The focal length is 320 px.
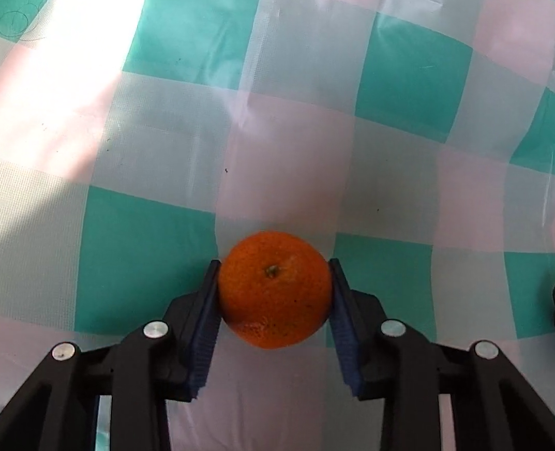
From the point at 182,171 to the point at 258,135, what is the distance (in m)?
0.036

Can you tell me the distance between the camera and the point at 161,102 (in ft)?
0.406

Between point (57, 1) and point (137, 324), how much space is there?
6.18 inches

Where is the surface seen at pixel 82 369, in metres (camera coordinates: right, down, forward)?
(-0.047, 0.037, 0.061)

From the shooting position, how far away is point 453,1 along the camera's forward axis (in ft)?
0.331

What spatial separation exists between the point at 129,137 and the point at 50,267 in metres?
0.063

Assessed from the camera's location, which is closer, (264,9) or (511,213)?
(264,9)

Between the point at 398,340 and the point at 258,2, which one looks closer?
the point at 398,340

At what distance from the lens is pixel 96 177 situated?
0.113 metres

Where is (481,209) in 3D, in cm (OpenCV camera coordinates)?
(11.6, -0.6, 15.4)

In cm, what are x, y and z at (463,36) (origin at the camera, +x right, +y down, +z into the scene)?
(8.7, -8.4, 11.0)

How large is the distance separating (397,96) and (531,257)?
0.453 feet

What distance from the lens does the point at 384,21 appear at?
112 mm

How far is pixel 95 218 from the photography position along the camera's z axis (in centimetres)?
10.9

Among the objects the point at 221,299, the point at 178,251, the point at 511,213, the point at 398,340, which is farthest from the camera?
the point at 511,213

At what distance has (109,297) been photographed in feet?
0.329

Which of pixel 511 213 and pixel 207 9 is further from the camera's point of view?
pixel 511 213

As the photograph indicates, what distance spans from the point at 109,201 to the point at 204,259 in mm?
45

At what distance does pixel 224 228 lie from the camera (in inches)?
5.31

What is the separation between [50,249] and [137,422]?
0.251 feet

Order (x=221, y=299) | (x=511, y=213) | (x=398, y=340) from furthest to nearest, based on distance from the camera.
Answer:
(x=511, y=213)
(x=221, y=299)
(x=398, y=340)

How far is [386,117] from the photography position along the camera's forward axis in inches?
5.27

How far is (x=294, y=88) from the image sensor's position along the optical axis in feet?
0.419
